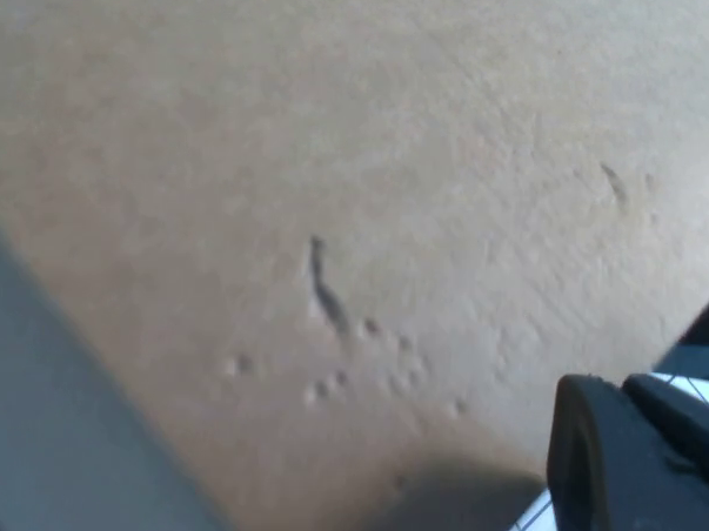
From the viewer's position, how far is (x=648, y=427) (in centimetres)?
9.8

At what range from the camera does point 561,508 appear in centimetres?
11.0

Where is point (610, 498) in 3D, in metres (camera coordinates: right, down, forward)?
(0.029, 0.026, 0.081)

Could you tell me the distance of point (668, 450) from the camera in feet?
0.303

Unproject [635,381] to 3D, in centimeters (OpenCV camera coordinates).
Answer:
(4.5, 1.8, 11.4)

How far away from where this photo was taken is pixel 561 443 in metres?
0.112

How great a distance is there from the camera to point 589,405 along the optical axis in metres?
0.103

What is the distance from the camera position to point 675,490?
83mm

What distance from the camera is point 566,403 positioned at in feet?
0.364

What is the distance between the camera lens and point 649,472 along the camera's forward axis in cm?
8.6

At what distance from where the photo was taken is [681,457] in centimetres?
9.1

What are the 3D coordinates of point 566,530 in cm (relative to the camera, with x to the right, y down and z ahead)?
(3.2, 4.0, 10.7)
